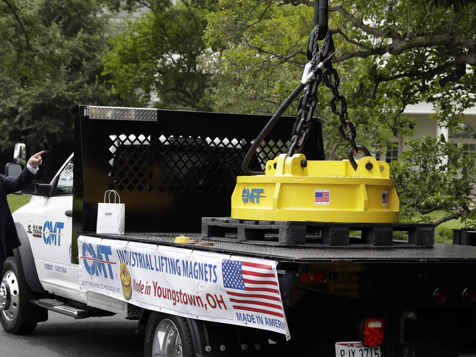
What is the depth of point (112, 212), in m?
7.02
